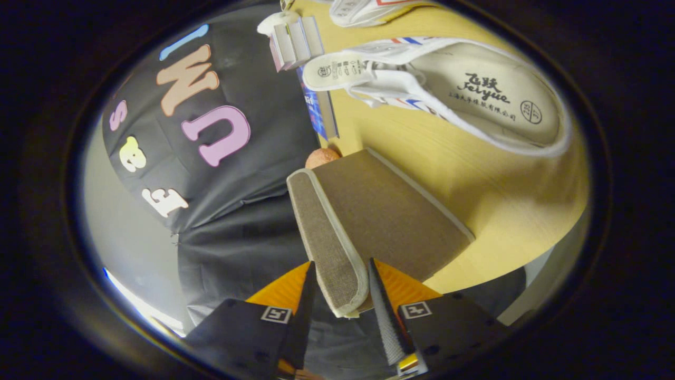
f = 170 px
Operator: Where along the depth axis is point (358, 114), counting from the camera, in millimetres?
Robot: Roughly 300 mm.
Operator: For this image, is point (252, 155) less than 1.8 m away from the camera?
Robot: Yes.
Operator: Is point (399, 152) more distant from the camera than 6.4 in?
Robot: Yes.
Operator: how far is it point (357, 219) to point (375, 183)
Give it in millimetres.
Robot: Roughly 70 mm.
